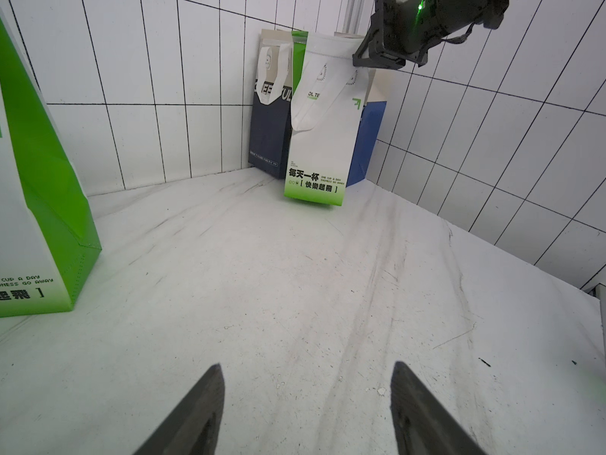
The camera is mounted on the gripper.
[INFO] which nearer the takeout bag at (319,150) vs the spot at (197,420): spot at (197,420)
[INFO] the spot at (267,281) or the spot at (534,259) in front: spot at (267,281)
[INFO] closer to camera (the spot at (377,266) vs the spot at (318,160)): spot at (377,266)
